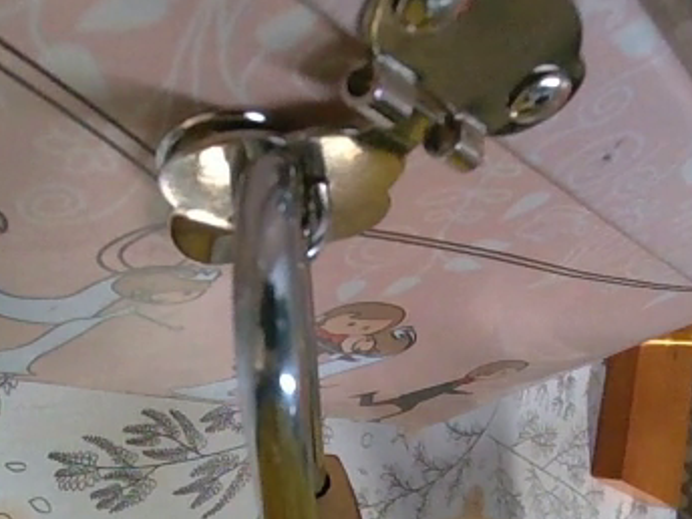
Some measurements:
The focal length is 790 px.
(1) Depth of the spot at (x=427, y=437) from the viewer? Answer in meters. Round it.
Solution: The spot at (x=427, y=437) sits about 0.32 meters away.
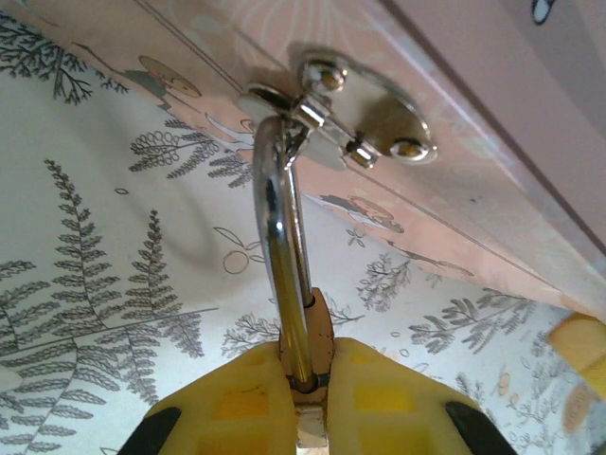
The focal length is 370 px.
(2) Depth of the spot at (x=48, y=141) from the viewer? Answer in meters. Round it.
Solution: The spot at (x=48, y=141) sits about 0.09 meters away.
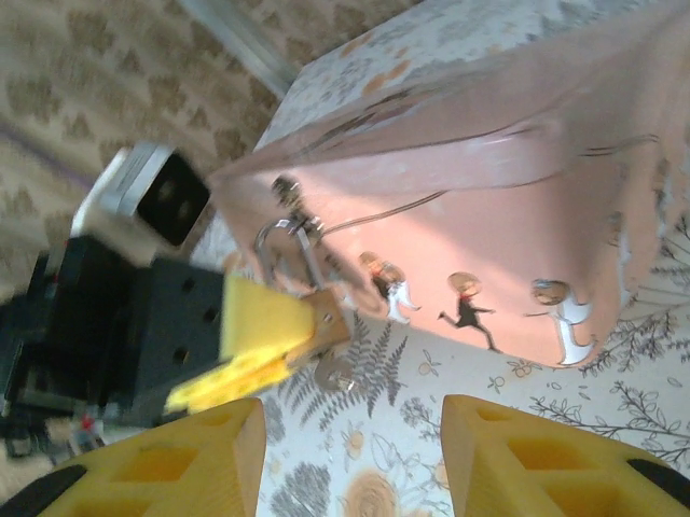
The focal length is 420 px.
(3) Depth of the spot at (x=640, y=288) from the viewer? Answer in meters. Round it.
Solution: The spot at (x=640, y=288) sits about 0.21 meters away.
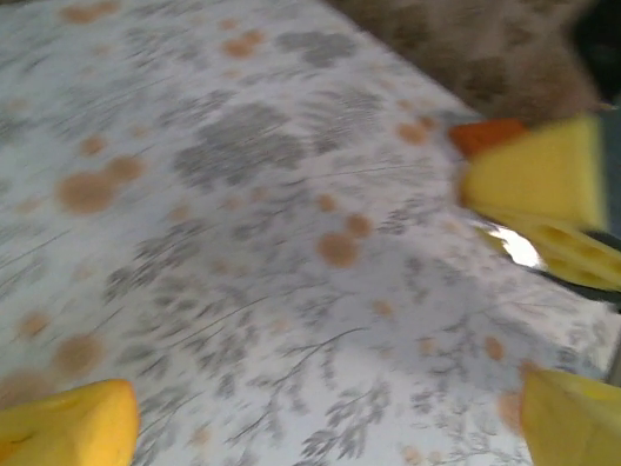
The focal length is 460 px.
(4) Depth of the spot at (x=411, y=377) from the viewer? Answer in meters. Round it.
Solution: The spot at (x=411, y=377) sits about 0.36 meters away.
